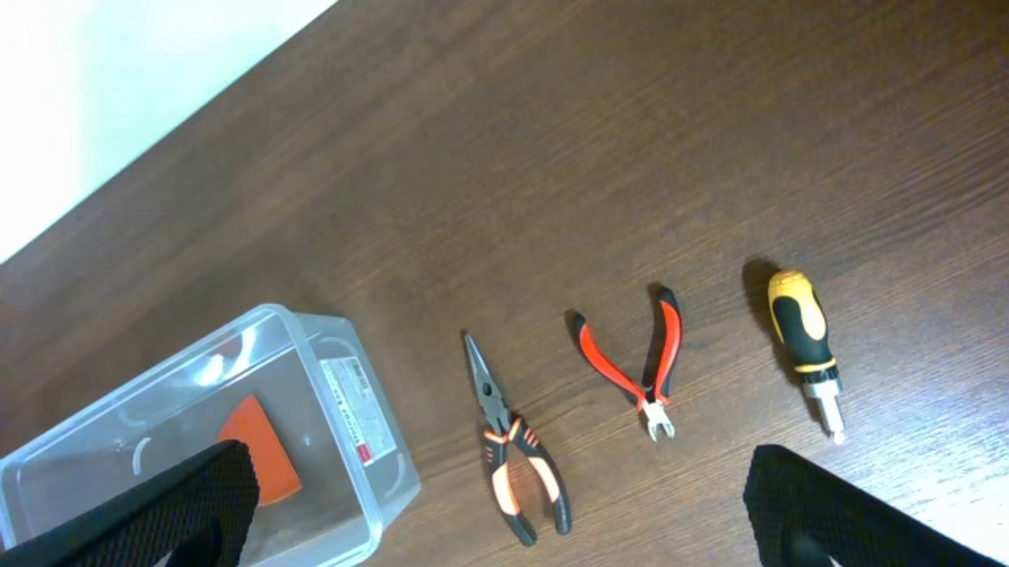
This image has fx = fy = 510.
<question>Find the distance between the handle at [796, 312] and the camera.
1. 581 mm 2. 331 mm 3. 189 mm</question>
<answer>2.</answer>
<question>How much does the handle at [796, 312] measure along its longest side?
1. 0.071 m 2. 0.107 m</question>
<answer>1.</answer>
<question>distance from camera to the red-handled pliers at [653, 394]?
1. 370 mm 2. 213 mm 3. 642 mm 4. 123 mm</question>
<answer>1.</answer>
